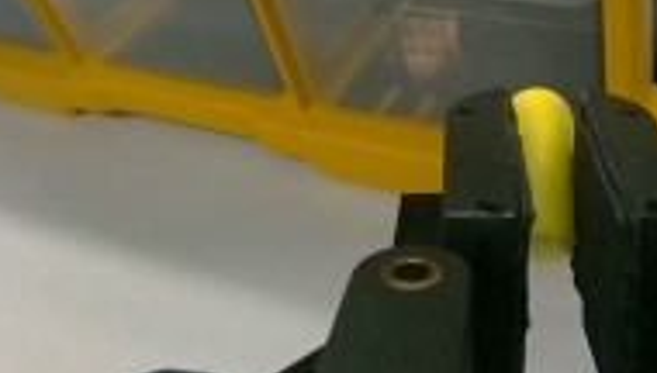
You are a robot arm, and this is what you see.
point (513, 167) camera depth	85 mm
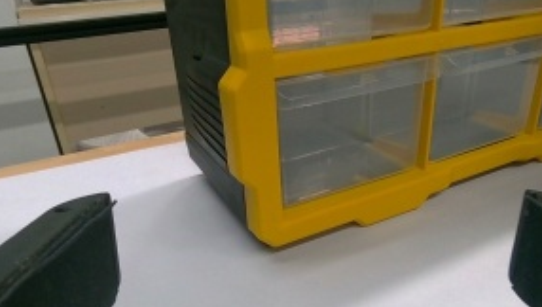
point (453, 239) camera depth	257 mm
